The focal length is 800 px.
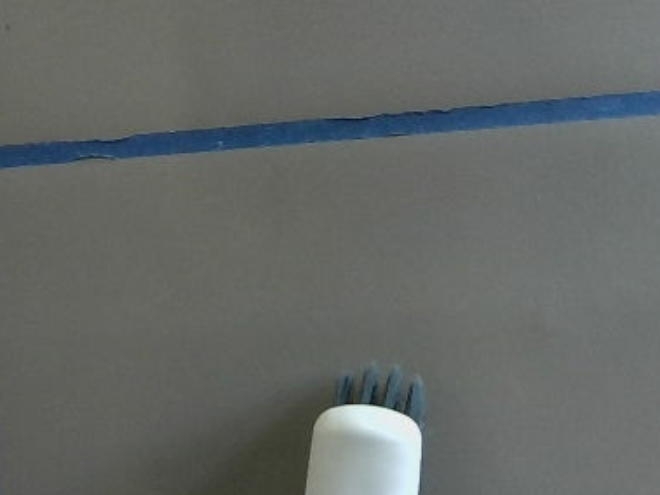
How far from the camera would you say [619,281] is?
12.90 inches

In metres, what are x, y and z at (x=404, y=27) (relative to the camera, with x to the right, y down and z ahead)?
(0.032, -0.095, 0.339)

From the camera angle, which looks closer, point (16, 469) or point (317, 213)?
point (317, 213)

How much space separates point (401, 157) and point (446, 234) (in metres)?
0.038

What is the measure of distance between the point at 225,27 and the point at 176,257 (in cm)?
10.2

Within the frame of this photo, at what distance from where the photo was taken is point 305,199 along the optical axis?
1.138 feet

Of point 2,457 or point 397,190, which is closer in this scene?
point 397,190

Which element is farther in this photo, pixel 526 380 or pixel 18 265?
pixel 18 265

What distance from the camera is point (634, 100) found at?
1.065 ft

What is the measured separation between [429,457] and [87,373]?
0.150m

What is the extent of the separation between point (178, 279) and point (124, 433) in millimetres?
69

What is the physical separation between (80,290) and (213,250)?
6.1 cm

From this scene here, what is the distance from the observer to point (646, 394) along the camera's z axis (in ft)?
1.073

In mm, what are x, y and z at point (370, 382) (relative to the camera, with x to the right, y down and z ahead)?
(17, 56, 342)

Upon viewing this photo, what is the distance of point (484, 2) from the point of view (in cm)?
33.3

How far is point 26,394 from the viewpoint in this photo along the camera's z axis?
14.47 inches

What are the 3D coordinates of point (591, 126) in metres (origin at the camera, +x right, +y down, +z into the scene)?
(0.110, -0.051, 0.328)

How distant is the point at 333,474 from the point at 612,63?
19.9 centimetres

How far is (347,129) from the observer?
1.127ft

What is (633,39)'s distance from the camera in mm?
324

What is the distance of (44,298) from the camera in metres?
0.366
